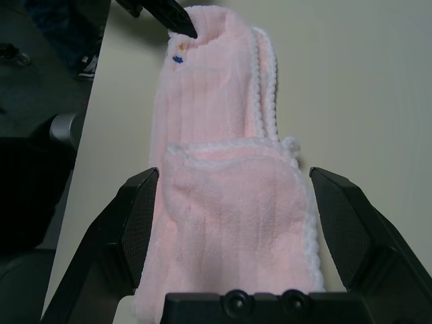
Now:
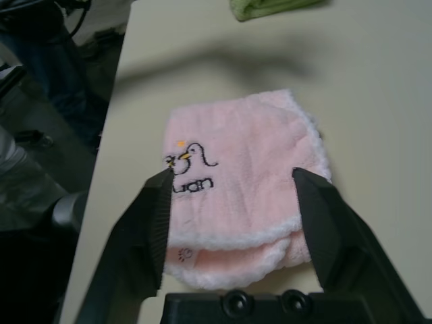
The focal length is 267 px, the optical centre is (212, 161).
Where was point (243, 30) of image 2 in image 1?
out of view
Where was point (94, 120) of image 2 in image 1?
[77, 42]
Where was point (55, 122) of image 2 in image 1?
[32, 39]
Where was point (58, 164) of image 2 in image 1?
[36, 85]
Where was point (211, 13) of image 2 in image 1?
out of view
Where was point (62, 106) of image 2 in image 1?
[42, 21]
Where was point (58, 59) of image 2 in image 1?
out of view
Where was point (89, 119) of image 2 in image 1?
[72, 41]
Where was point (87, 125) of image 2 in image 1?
[70, 47]
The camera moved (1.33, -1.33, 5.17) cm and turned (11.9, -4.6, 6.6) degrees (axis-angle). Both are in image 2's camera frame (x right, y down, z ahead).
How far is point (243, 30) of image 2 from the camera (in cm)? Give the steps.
Match in image 1: out of view, so can't triangulate
Depth ~ 40.6 cm
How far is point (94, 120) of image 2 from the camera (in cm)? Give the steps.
Match in image 1: (77, 42)
Lens distortion: small
With the camera's turn undone = (77, 42) rotated by (-11.9, 4.6, -6.6) degrees = (102, 120)
Parallax in x = 102 - 94 = 8 px, too small to triangulate
Depth ~ 130.5 cm
